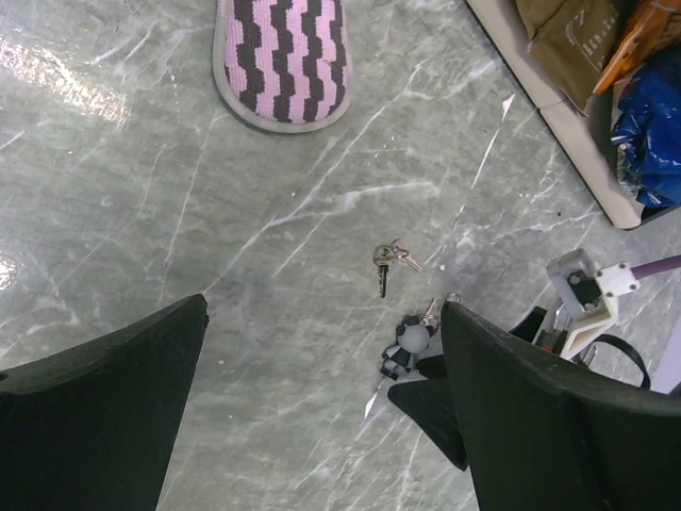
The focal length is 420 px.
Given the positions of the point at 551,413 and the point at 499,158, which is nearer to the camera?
the point at 551,413

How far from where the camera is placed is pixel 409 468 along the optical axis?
0.416 m

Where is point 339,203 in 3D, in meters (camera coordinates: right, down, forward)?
(0.001, -0.040, 0.311)

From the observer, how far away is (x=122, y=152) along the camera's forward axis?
23.1cm

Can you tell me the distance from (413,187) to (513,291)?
18.6cm

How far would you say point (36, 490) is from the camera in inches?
2.77

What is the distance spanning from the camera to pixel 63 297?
23.0 centimetres

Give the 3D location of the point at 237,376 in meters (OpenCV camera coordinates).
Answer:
(-0.072, 0.084, 0.296)

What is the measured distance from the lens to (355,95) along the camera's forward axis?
0.983 ft

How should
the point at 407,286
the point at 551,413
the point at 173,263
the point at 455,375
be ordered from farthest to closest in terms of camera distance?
1. the point at 407,286
2. the point at 173,263
3. the point at 455,375
4. the point at 551,413

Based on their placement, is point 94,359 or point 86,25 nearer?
point 94,359

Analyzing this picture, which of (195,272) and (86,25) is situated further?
(195,272)

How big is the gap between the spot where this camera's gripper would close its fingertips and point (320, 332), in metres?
0.181

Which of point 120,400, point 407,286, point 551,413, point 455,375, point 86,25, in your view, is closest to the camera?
point 551,413

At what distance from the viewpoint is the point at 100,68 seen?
21.7 cm

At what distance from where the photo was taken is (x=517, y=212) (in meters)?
0.424

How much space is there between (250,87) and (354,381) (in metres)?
0.242

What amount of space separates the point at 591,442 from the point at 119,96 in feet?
0.833

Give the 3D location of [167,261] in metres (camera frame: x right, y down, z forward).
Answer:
(-0.105, 0.002, 0.255)

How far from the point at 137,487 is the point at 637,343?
2.504ft

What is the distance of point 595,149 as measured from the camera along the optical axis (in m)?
0.424

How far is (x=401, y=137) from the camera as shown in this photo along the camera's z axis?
1.077 feet

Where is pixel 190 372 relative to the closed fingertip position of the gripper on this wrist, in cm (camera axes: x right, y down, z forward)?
(-4.3, 2.0, -1.3)

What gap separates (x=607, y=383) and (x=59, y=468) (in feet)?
0.335

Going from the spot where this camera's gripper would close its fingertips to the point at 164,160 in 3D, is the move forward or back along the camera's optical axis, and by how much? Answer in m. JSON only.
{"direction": "forward", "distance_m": 0.093}

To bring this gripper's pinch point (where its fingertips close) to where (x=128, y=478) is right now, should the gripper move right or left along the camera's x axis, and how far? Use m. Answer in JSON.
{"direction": "left", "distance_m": 0.043}
